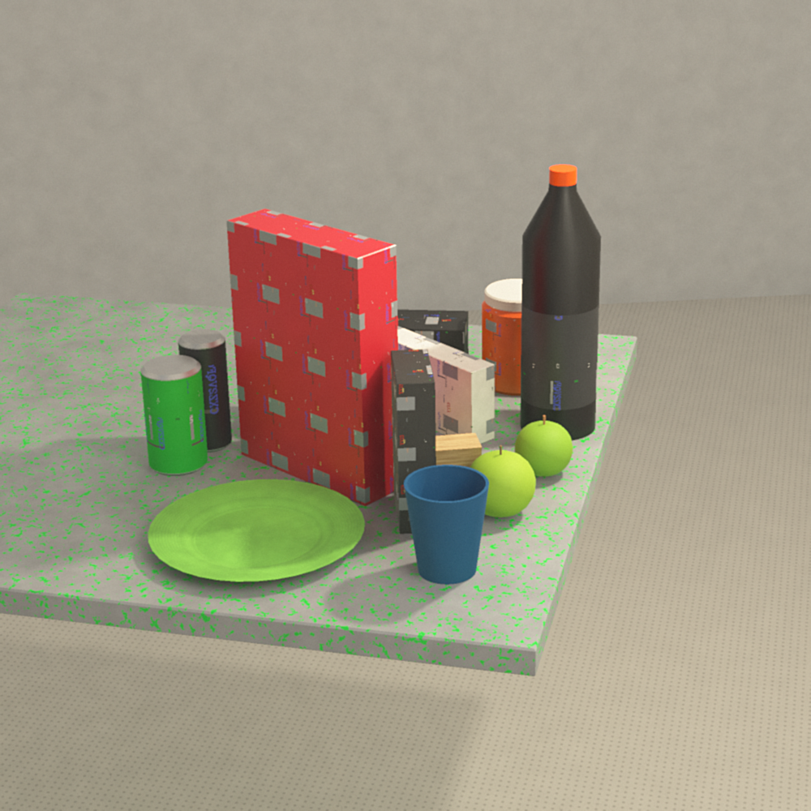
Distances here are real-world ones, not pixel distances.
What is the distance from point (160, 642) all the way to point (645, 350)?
1673mm

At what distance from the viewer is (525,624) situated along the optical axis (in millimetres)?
1566

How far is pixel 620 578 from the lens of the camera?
3129 mm

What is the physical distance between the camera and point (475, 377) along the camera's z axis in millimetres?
1889

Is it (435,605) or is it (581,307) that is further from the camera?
(581,307)

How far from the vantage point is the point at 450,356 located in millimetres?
1927

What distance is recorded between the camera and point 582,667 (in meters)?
2.86

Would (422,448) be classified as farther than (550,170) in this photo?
No

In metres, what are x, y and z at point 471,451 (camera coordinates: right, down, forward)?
(0.070, 0.049, 1.785)

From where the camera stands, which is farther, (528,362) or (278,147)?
(278,147)

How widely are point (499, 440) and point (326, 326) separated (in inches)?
11.75

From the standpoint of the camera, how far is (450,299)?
14.497ft

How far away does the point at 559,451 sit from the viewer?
1817 millimetres

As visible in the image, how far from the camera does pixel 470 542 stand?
1.62 m

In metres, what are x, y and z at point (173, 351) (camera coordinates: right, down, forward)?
(-0.305, -0.071, 2.207)

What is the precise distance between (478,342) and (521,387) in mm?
283

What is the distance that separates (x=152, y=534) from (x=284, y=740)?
1047 millimetres
